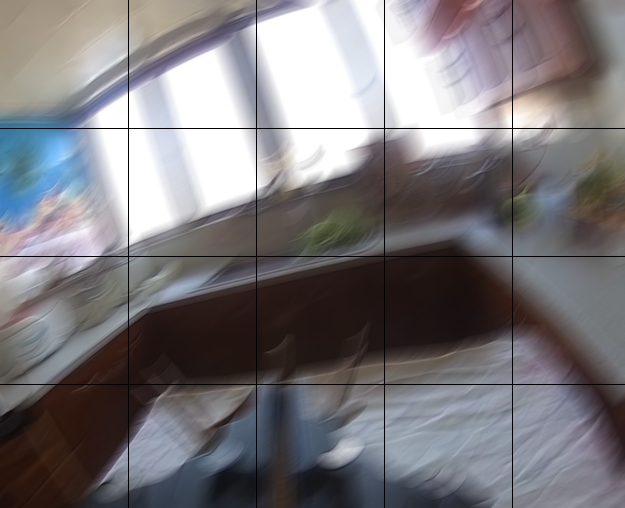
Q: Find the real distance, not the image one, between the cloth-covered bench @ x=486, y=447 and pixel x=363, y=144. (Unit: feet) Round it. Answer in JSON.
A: {"value_ft": 5}
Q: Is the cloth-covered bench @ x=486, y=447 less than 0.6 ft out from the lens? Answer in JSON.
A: {"value": false}
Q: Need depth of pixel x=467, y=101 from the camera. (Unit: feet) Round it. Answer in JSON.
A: {"value_ft": 4}
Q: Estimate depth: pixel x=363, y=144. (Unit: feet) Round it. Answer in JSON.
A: {"value_ft": 5}
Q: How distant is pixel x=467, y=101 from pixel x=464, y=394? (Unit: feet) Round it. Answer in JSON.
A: {"value_ft": 4}
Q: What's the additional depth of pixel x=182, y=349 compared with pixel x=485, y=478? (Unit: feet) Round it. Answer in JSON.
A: {"value_ft": 4}
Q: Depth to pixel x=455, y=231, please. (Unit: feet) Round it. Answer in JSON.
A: {"value_ft": 4}
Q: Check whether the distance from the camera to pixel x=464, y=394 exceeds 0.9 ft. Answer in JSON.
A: {"value": true}
